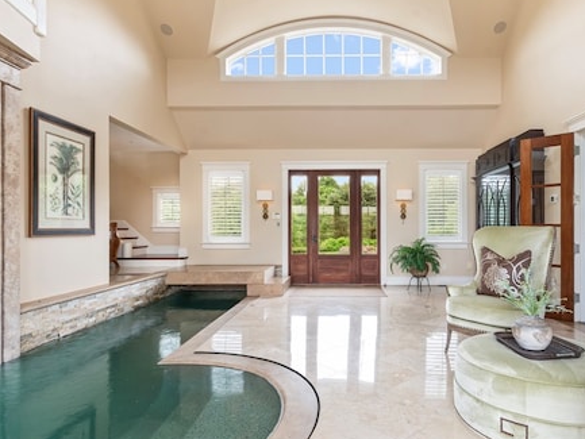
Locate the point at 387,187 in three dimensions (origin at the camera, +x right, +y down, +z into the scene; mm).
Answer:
(1894, -628, 6713)

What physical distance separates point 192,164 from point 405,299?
16.0ft

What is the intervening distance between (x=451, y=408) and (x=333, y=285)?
4836 millimetres

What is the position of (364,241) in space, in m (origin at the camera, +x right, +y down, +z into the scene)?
(1.47, 0.44, 6.87)

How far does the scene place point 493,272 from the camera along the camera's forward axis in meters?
3.01

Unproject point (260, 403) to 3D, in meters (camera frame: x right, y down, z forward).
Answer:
(-0.20, 1.22, 2.34)

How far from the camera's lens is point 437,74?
585 cm

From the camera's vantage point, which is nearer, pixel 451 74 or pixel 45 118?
pixel 45 118

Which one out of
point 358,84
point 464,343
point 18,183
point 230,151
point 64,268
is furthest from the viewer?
point 230,151

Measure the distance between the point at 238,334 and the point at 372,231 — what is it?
12.6 ft

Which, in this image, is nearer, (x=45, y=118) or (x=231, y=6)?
(x=45, y=118)

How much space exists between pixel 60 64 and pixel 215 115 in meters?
2.63

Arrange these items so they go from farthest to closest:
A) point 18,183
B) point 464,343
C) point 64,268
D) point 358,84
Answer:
point 358,84 > point 64,268 > point 18,183 > point 464,343

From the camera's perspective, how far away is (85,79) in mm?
4645

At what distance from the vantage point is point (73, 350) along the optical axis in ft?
12.0

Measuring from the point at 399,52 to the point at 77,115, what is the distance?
4992mm

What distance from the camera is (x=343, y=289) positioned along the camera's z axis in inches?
252

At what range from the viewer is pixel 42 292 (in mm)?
4032

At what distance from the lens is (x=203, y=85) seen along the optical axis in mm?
6443

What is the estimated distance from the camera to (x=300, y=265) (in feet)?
23.1

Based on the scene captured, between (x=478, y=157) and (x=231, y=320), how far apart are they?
5.04 m

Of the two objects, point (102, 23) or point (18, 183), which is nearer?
point (18, 183)

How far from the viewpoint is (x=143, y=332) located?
4.19 metres
